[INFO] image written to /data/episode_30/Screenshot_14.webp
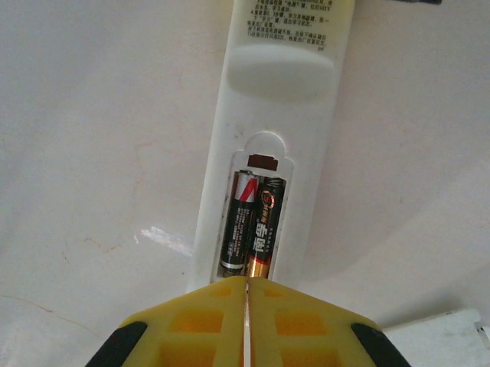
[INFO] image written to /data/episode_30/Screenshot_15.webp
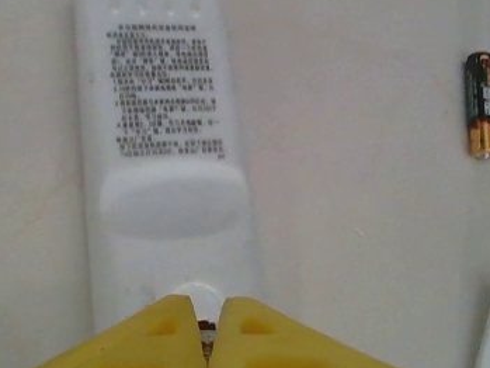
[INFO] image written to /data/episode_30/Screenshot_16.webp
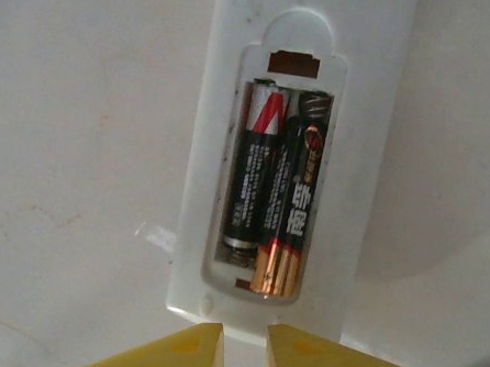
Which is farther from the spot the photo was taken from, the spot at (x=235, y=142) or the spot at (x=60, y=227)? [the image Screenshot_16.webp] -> the spot at (x=60, y=227)
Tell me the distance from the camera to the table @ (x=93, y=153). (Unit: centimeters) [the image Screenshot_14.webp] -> 15.4cm
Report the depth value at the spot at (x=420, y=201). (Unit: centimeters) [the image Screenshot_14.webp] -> 13.0cm
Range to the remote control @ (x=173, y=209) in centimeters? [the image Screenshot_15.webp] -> 15.1cm
